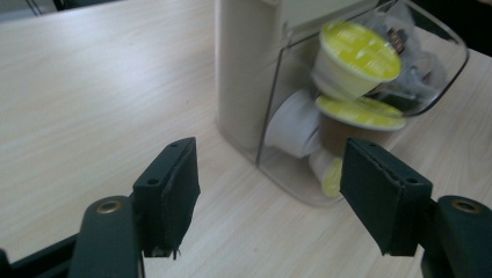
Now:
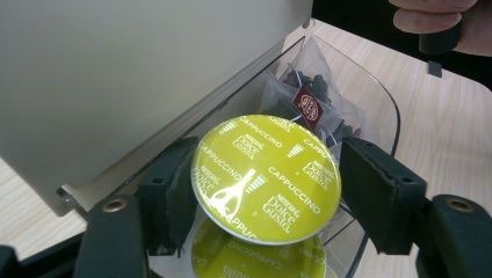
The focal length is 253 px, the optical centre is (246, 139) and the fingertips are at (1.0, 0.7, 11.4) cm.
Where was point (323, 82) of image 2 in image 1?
[404, 35]
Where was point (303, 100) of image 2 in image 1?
[392, 36]
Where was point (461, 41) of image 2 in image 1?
out of view
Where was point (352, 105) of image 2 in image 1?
[427, 53]
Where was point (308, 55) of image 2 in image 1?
[396, 14]
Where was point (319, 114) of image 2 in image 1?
[402, 49]
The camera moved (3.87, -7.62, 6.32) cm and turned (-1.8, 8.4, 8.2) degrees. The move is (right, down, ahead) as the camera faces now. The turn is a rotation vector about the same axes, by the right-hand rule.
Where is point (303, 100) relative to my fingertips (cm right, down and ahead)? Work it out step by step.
Match in image 1: (392, 36)
Lens distortion: small
With the camera's turn undone = (392, 36) rotated by (1.8, -8.4, -8.2) degrees = (332, 17)
Parallax in y = 17 - 100 = -83 px
Pixels from centre = 17 - 139 = -122 px
Depth = (focal length * move down - pixels from centre * move ahead) / parallax = (253 * (-7.62) - (-122) * 6.32) / (-83) = (-1927.86 - (-771.04)) / (-83) = -1156.82 / (-83) = 13.9 cm
Right of the camera = (x - centre x) * depth / focal length = (303 - 246) * 13.9 / 253 = 3.1 cm
Down from the camera = (y - centre y) * depth / focal length = (100 - 139) * 13.9 / 253 = -2.1 cm
Offset = (right, down, depth) - fingertips = (3.1, -2.1, 13.9) - (1.0, 0.7, 11.4) = (2.1, -2.8, 2.5) cm
If I closed now, would that point be between the fingertips? no
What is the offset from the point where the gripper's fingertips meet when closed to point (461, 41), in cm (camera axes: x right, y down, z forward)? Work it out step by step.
Match in image 1: out of view, so can't triangulate
Depth by eye ~ 17.8 cm
Right of the camera ~ 15.3 cm
Down from the camera ~ -7.0 cm
Offset = (right, down, depth) - fingertips = (15.3, -7.0, 17.8) - (1.0, 0.7, 11.4) = (14.3, -7.7, 6.4) cm
If I closed now, would that point be between the fingertips? no
